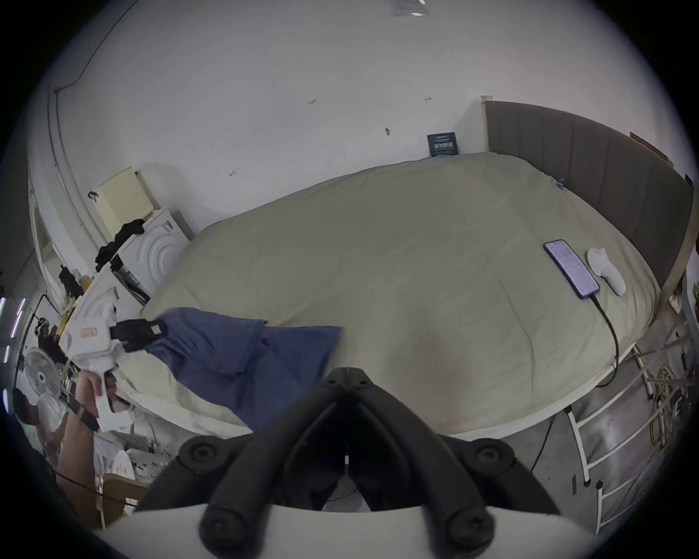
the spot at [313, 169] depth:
109.3 cm.
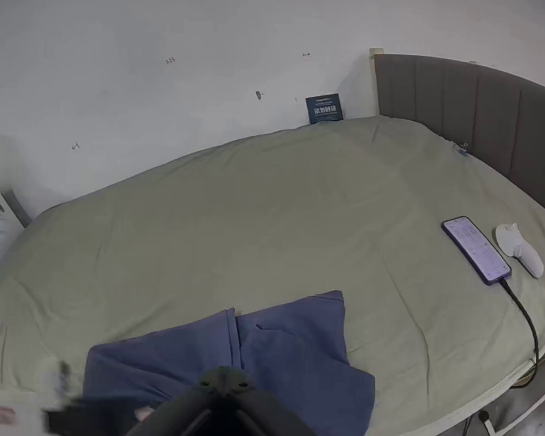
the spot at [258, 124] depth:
120.0 cm.
